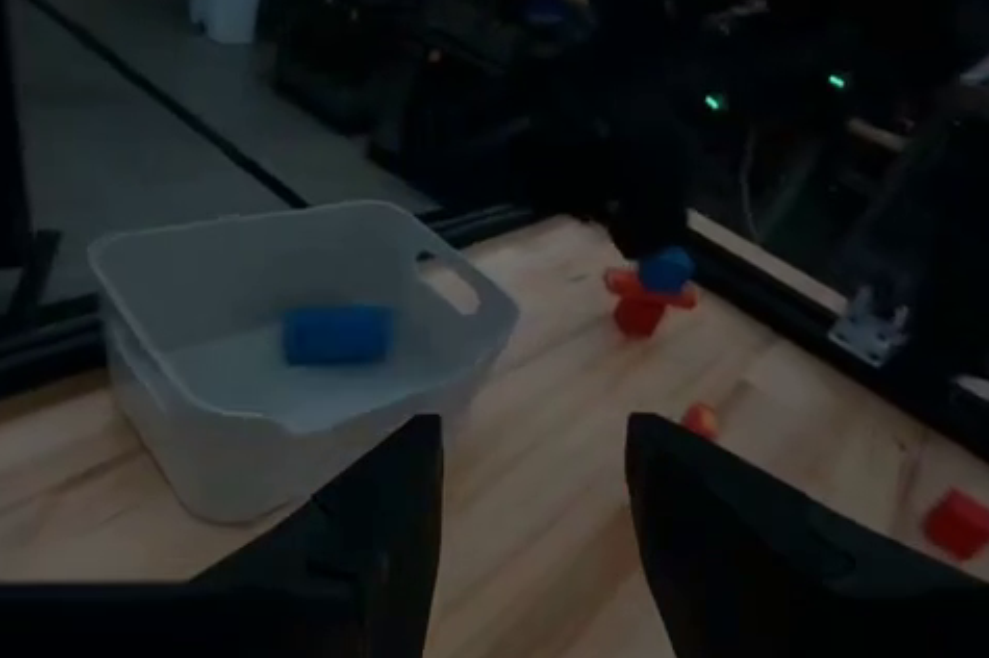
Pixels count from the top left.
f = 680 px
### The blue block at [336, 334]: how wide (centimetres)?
approximately 3.8 cm

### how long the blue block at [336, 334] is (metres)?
approximately 0.069 m

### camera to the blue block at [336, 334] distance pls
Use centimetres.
approximately 41.4 cm

